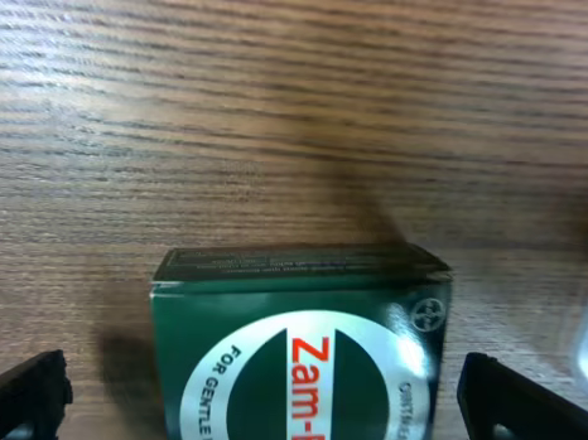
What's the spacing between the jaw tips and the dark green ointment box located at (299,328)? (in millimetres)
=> About 20 mm from the dark green ointment box located at (299,328).
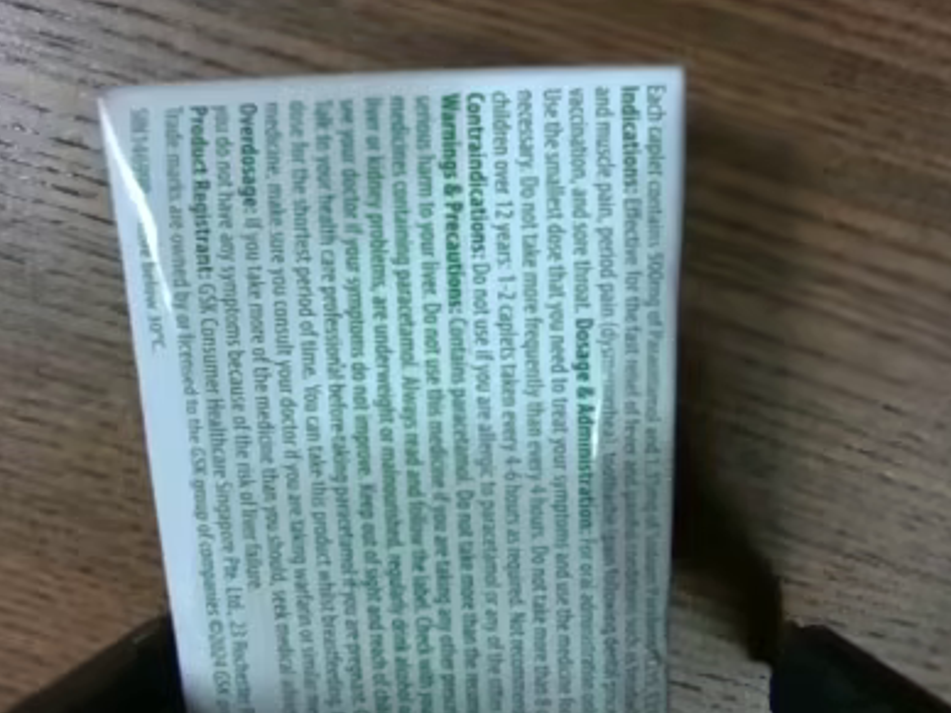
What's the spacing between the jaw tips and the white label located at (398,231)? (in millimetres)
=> About 54 mm from the white label located at (398,231).
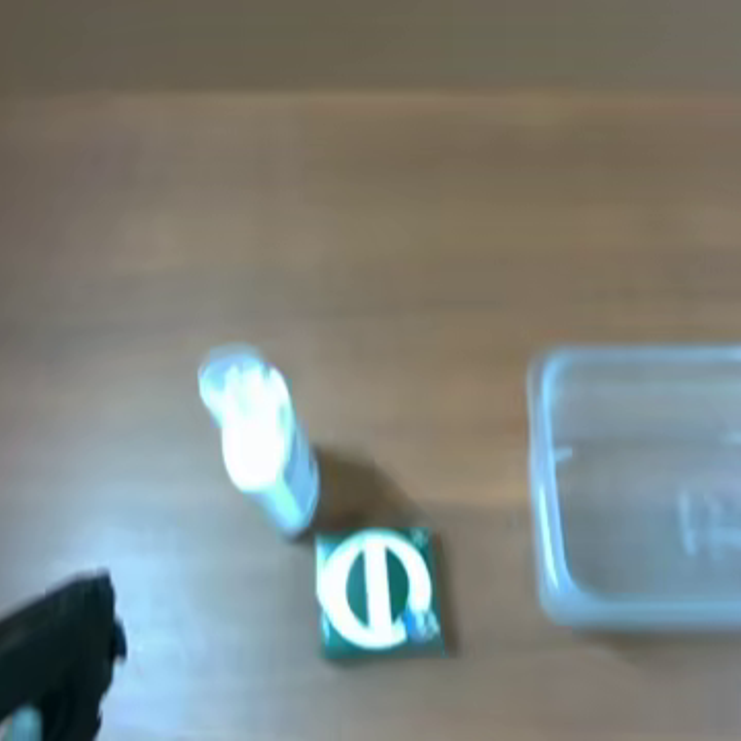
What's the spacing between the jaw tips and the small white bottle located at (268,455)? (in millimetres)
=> About 232 mm from the small white bottle located at (268,455).
